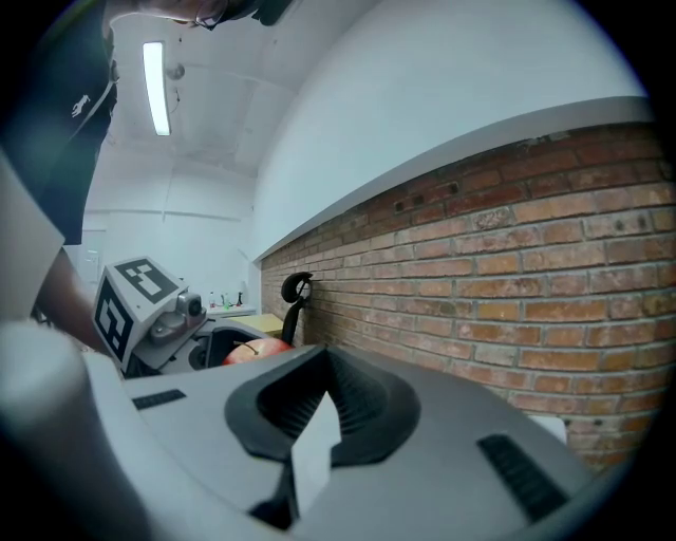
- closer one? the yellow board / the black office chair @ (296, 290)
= black office chair
